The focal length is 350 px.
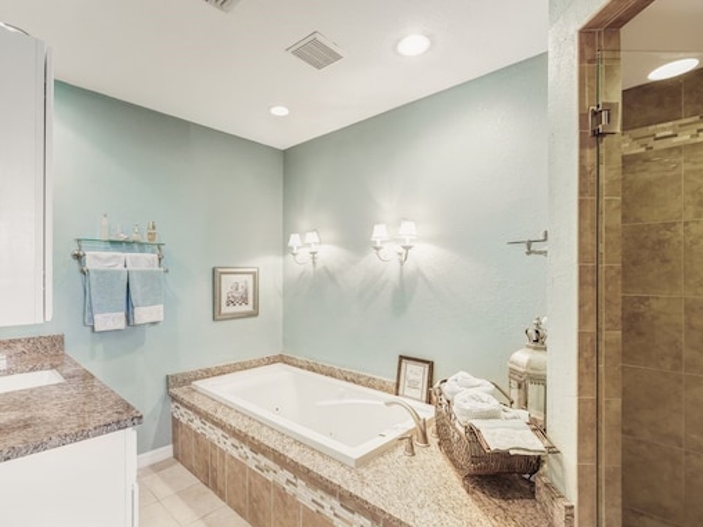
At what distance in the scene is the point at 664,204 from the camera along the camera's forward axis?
1.60 meters

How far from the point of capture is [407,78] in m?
2.33

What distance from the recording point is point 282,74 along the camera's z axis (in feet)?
7.25

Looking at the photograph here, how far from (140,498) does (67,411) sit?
4.73 feet

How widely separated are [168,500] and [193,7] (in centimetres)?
281

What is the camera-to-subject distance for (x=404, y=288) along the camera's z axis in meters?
2.69

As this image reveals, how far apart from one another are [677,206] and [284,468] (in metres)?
2.13

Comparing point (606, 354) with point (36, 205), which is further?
point (606, 354)

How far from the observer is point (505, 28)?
74.5 inches

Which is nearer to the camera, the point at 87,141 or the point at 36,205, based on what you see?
the point at 36,205

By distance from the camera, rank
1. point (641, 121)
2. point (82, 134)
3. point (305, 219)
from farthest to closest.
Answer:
point (305, 219), point (82, 134), point (641, 121)

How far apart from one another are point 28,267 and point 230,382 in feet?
6.94

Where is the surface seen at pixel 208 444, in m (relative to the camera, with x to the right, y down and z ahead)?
(-0.99, 1.24, 2.31)

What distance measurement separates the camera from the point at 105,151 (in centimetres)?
239

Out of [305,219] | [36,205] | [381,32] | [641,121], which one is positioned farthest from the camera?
[305,219]

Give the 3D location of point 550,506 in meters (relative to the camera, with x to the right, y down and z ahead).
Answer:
(0.71, 0.88, 1.33)

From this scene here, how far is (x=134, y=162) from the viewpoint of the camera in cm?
254

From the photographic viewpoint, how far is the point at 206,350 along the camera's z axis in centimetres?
294

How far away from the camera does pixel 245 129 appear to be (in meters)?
3.04

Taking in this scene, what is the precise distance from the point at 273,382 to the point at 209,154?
2.07m

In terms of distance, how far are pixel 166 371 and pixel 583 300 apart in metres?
2.75

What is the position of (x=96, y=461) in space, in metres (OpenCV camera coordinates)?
(-0.85, 0.65, 1.08)
